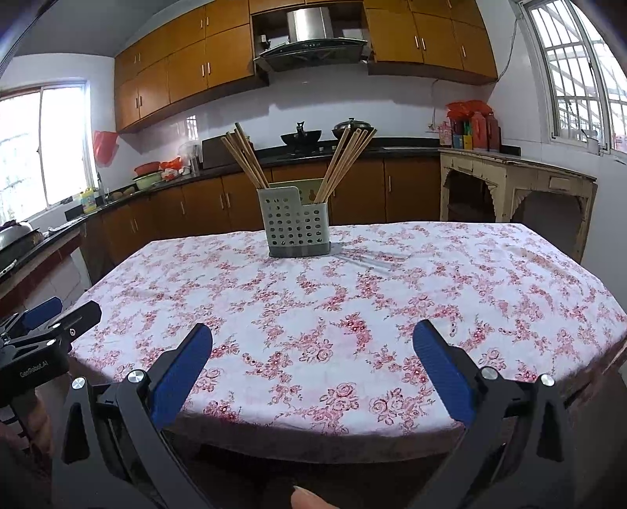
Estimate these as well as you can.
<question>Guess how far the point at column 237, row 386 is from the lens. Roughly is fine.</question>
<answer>The depth is 0.2 metres.</answer>
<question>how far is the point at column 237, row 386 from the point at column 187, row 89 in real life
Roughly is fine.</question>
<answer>~2.2 metres</answer>
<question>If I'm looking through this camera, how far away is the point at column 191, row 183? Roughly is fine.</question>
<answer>Close to 1.6 metres.</answer>
